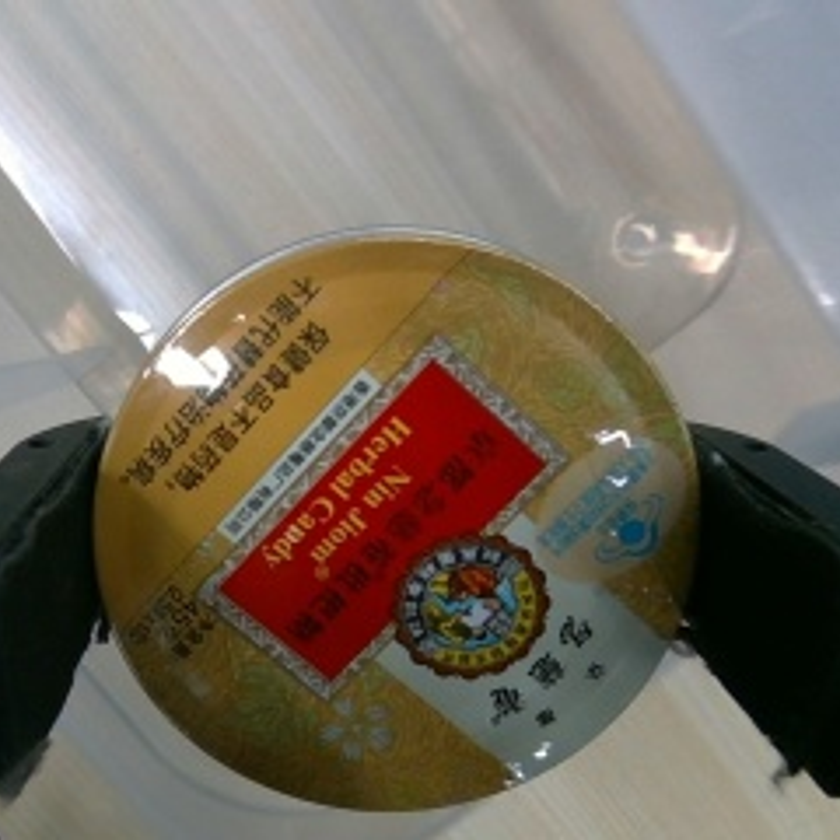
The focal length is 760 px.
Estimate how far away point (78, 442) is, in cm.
9.0
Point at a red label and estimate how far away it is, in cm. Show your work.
Pixel: (439, 463)
Endpoints: (278, 636), (488, 411)
Apparent size = √((488 - 278)² + (636 - 411)²) = 308 px
Physical size ≈ 3.3 cm
Distance = focal length · physical size / apparent size = 760 · 3.3 / 308 = 8.1 cm
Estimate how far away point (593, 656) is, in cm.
8.5
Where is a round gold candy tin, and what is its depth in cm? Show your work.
Pixel: (397, 491)
Endpoints: (99, 519), (694, 519)
Apparent size = 694 - 99 = 595 px
Physical size ≈ 6.6 cm
Distance = focal length · physical size / apparent size = 760 · 6.6 / 595 = 8.4 cm
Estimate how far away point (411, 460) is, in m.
0.081
